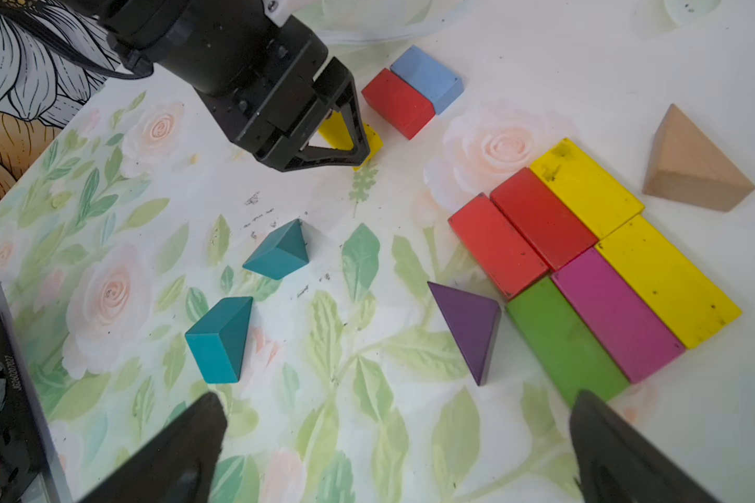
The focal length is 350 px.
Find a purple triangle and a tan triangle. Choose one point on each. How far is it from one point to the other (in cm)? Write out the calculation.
Purple triangle: pixel (472, 313), depth ≈ 18.9 cm
Tan triangle: pixel (692, 174), depth ≈ 18.0 cm
Offset across the image ≈ 13.1 cm
Depth offset = 18.9 − 18.0 = 0.9 cm
Straight-line distance = √(offset across the image² + depth offset²) = √(13.1² + 0.9²) = 13.1 cm
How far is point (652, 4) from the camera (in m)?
0.253
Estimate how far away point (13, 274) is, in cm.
38.7
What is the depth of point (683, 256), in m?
0.179
